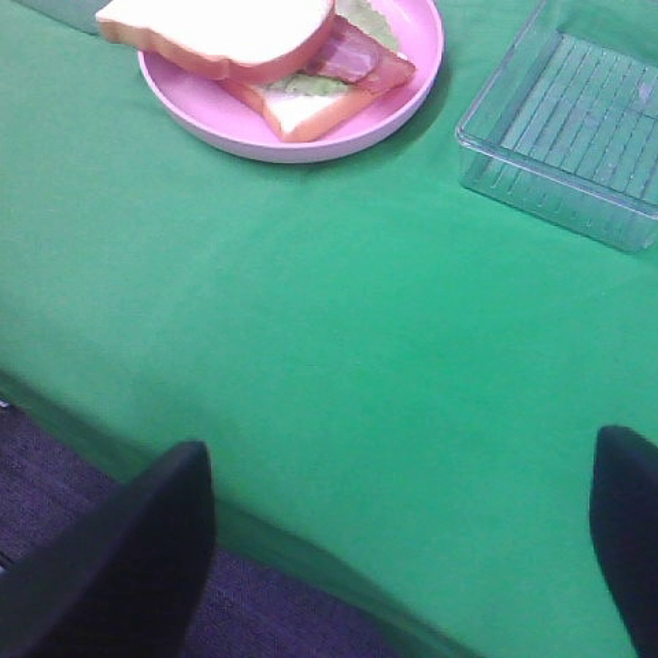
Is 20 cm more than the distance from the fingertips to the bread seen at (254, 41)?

No.

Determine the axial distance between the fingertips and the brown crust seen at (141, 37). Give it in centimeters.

37.8 cm.

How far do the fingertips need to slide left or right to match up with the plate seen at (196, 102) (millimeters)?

126 mm left.

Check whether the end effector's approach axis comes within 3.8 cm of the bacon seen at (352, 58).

No.

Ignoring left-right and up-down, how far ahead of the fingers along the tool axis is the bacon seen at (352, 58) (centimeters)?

38.6 cm.

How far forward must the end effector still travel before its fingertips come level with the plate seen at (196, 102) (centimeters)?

38.9 cm.

